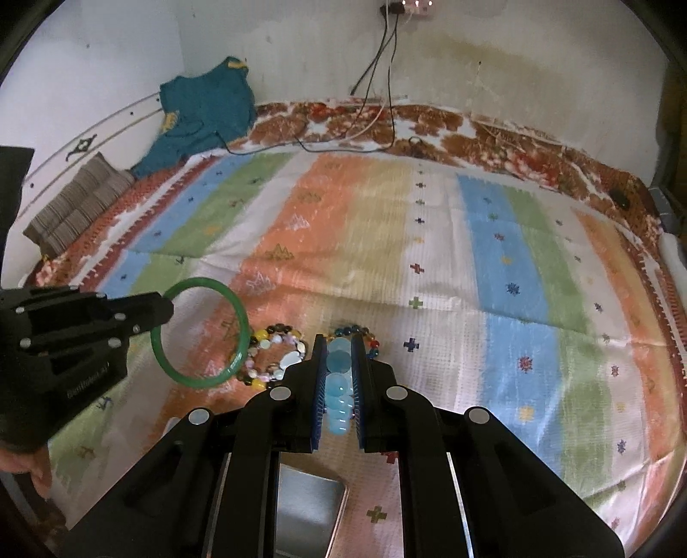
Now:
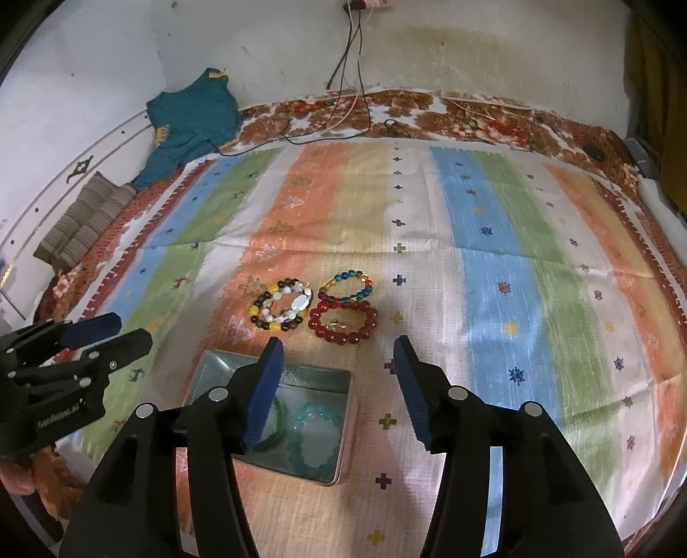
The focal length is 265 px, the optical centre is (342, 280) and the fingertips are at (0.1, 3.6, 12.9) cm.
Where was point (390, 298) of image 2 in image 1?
[398, 367]
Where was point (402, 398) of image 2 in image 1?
[397, 492]
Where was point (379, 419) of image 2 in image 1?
[368, 510]
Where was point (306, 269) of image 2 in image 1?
[302, 315]
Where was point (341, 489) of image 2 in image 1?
out of view
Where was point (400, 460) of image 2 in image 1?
[384, 554]
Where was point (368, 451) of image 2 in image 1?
[349, 540]
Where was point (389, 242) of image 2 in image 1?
[404, 294]
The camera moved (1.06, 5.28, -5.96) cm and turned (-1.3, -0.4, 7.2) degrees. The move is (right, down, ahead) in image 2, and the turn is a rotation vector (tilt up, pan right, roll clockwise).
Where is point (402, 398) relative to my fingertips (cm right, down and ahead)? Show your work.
Same point in image 1: (397, 492)
Lens distortion: too large to triangulate
Depth ≈ 22.5 cm
Right of the camera ≈ 5.6 cm
Down from the camera ≈ 11.1 cm
Offset = (right, down, depth) - fingertips = (5.6, 11.1, 22.5) - (0.1, 3.6, 12.9) = (5.5, 7.5, 9.6) cm
Between the fingers? no
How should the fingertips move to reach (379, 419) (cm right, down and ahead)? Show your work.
Same point in image 1: (368, 510)
Lens distortion: too large to triangulate
Depth ≈ 21.6 cm
Right of the camera ≈ 3.4 cm
Down from the camera ≈ 12.6 cm
Offset = (right, down, depth) - fingertips = (3.4, 12.6, 21.6) - (0.1, 3.6, 12.9) = (3.3, 9.0, 8.7) cm
Between the fingers? no
